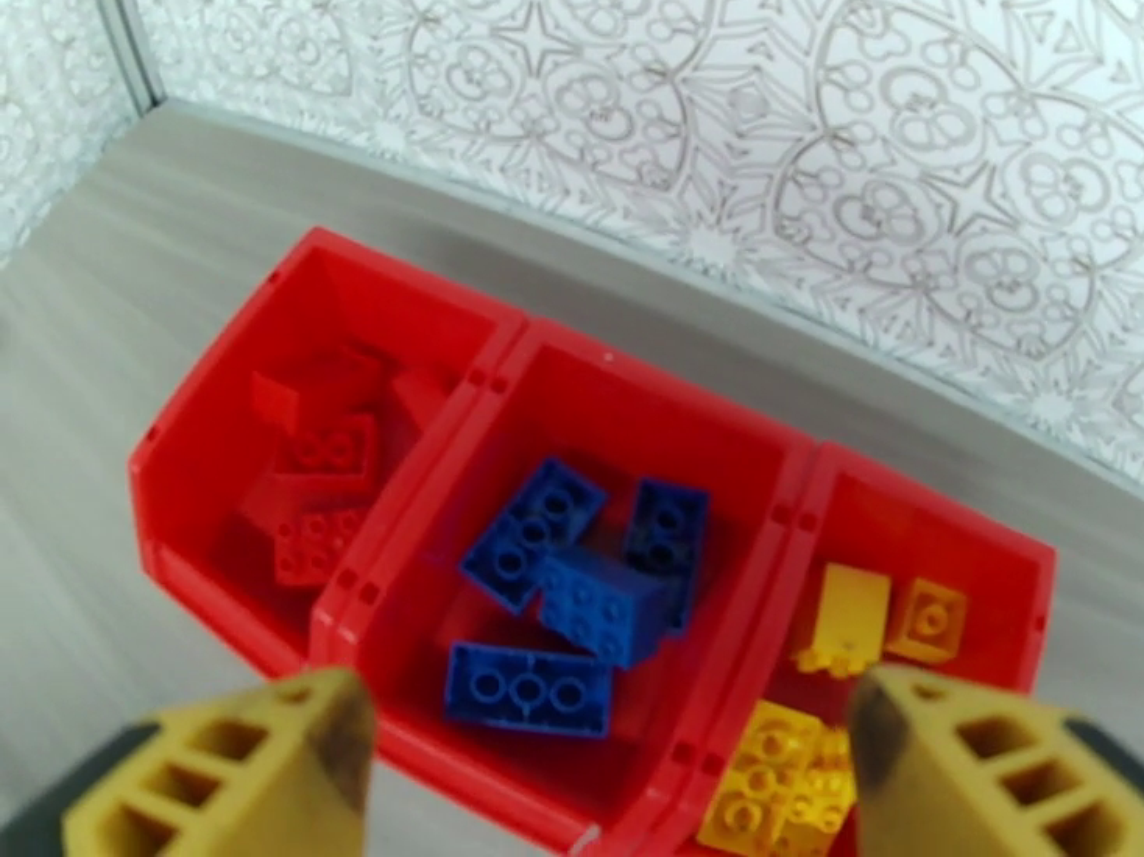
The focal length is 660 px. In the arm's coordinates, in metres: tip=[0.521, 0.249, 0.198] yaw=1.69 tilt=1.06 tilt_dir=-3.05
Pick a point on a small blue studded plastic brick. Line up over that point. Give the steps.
Small blue studded plastic brick: pixel (555, 694)
Spot straight below the gripper: (600, 746)
Error right in the picture ~ -0.019 m
Error up in the picture ~ 0.020 m
Picture right, in the arm's axes = (cos(yaw), sin(yaw)) = (cos(1.69), sin(1.69)) = (-0.119, 0.993)
Picture up, in the arm's axes = (-sin(yaw), cos(yaw)) = (-0.993, -0.119)
Move = error right * picture right + error up * picture up = -0.019 * (-0.119, 0.993) + 0.020 * (-0.993, -0.119) = (-0.018, -0.021) m
New position = tip + move = (0.521, 0.249) + (-0.018, -0.021) = (0.503, 0.228) m
Length of the move = sqrt((-0.018)**2 + (-0.021)**2) = 0.028 m
Lined up to begin with (within 0.02 m)? 0.028 >= 0.02, so no
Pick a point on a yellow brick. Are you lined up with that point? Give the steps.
Yellow brick: pixel (837, 631)
Spot straight below the gripper: (600, 746)
Error right in the picture ~ 0.095 m
Error up in the picture ~ 0.041 m
Picture right, in the arm's axes = (cos(yaw), sin(yaw)) = (cos(1.69), sin(1.69)) = (-0.119, 0.993)
Picture up, in the arm's axes = (-sin(yaw), cos(yaw)) = (-0.993, -0.119)
Move = error right * picture right + error up * picture up = 0.095 * (-0.119, 0.993) + 0.041 * (-0.993, -0.119) = (-0.052, 0.089) m
New position = tip + move = (0.521, 0.249) + (-0.052, 0.089) = (0.469, 0.338) m
Length of the move = sqrt((-0.052)**2 + 0.089**2) = 0.103 m
Lined up (within 0.02 m)? 0.103 >= 0.02, so no
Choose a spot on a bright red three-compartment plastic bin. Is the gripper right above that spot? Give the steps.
Bright red three-compartment plastic bin: pixel (374, 404)
Spot straight below the gripper: (600, 746)
Error right in the picture ~ -0.114 m
Error up in the picture ~ 0.155 m
Picture right, in the arm's axes = (cos(yaw), sin(yaw)) = (cos(1.69), sin(1.69)) = (-0.119, 0.993)
Picture up, in the arm's axes = (-sin(yaw), cos(yaw)) = (-0.993, -0.119)
Move = error right * picture right + error up * picture up = -0.114 * (-0.119, 0.993) + 0.155 * (-0.993, -0.119) = (-0.140, -0.132) m
New position = tip + move = (0.521, 0.249) + (-0.140, -0.132) = (0.381, 0.117) m
Length of the move = sqrt((-0.140)**2 + (-0.132)**2) = 0.192 m
Lined up (within 0.02 m)? 0.192 >= 0.02, so no
